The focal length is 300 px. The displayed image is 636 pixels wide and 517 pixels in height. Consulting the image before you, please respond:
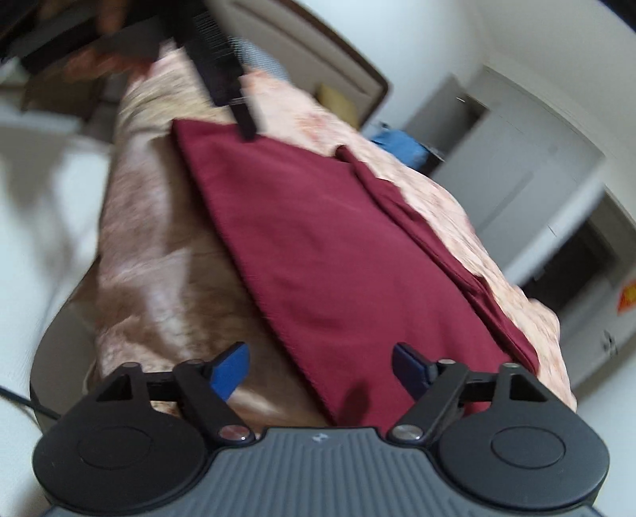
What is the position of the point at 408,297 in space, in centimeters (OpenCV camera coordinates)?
(8.1, 1.9, 27.1)

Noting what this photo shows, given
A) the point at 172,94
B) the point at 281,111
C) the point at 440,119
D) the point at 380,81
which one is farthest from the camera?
the point at 440,119

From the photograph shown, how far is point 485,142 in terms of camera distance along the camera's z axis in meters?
2.624

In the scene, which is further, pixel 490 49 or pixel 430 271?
pixel 490 49

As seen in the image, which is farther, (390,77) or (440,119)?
(440,119)

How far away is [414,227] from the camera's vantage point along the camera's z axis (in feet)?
1.586

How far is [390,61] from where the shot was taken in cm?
211.0

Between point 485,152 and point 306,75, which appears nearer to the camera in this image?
point 306,75

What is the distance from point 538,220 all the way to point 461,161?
1.060 m

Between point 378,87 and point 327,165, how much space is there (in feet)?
7.398

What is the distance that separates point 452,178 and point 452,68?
4.252 feet

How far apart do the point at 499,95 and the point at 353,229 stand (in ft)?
11.773

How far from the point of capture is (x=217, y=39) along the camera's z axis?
0.124 m

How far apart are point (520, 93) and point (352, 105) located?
2172 mm

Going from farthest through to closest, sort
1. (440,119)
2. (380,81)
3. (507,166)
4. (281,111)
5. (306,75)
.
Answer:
(440,119) → (507,166) → (380,81) → (306,75) → (281,111)

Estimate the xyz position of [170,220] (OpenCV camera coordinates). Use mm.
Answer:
(-109, -41, 190)

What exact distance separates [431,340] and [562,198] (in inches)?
121.09

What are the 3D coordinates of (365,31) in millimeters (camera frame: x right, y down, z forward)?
(351, -1991, 1757)

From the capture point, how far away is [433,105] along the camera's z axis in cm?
277.1

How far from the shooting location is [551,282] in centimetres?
333.3

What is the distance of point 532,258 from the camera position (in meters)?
2.395

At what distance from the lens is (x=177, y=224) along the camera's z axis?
0.625 feet

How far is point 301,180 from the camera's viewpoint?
0.982 feet
